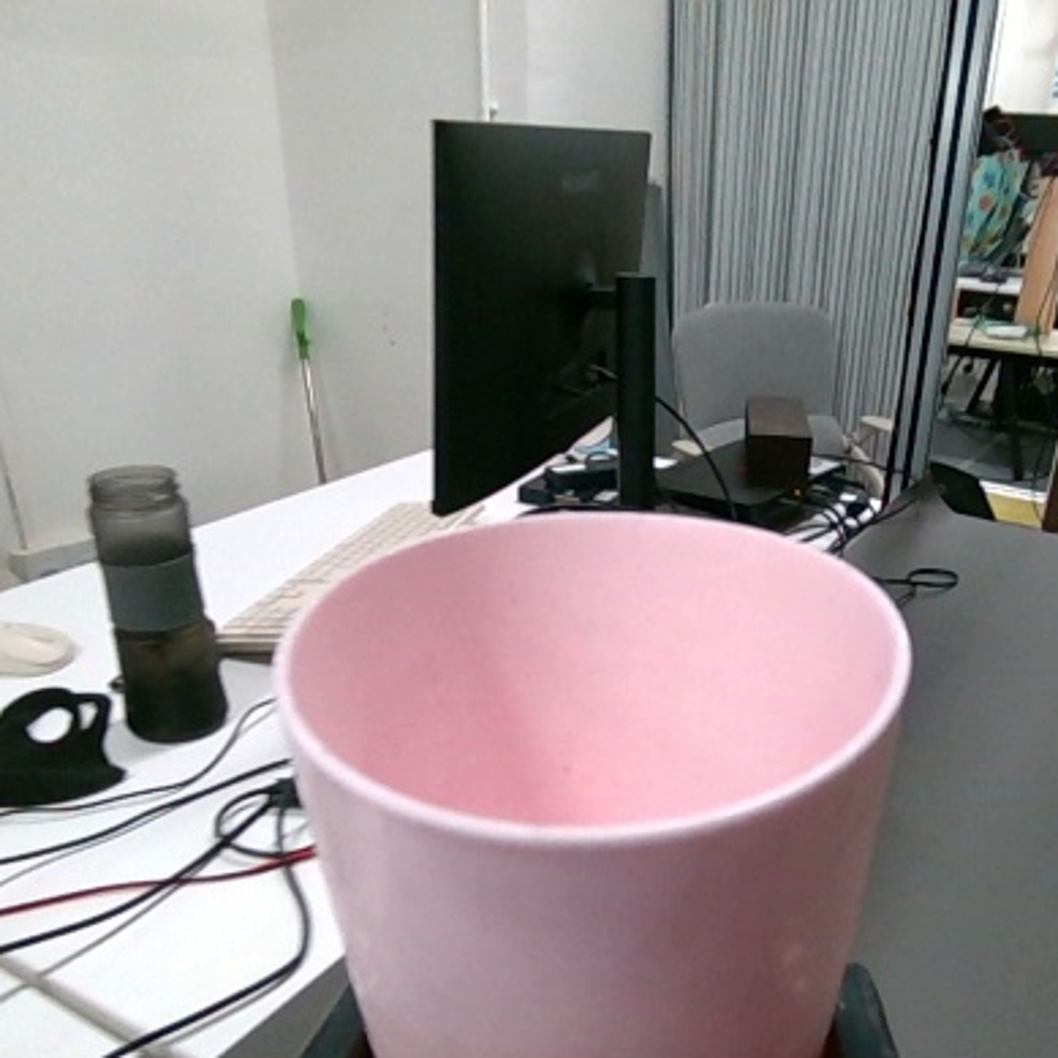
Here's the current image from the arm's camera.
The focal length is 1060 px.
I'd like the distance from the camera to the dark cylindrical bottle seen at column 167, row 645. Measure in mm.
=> ~823 mm
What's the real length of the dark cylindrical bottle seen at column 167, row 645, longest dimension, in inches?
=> ~9 in
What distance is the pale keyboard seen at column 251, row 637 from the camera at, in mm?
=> ~985 mm
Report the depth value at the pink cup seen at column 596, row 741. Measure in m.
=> ~0.16 m
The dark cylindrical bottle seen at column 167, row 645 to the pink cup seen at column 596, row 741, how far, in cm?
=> ~77 cm
